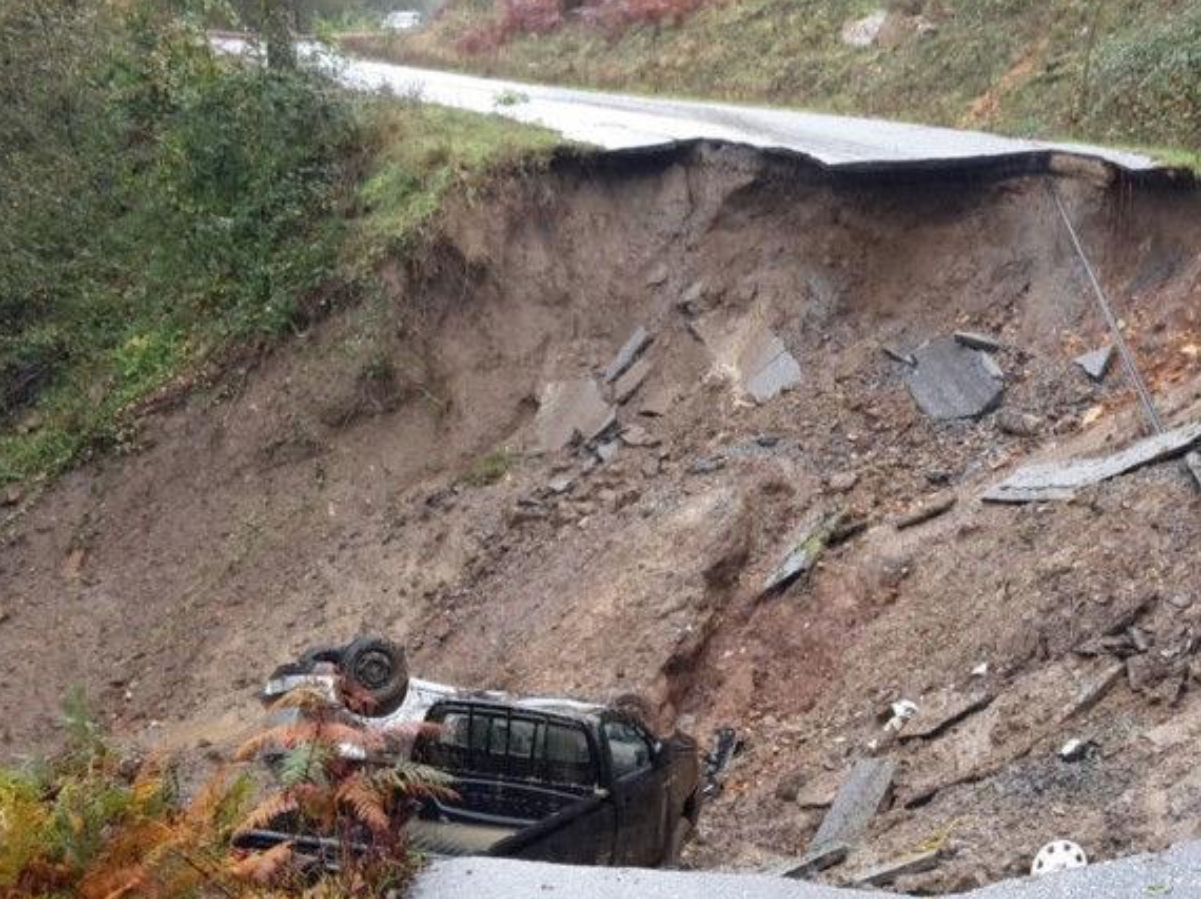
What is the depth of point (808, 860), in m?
7.129
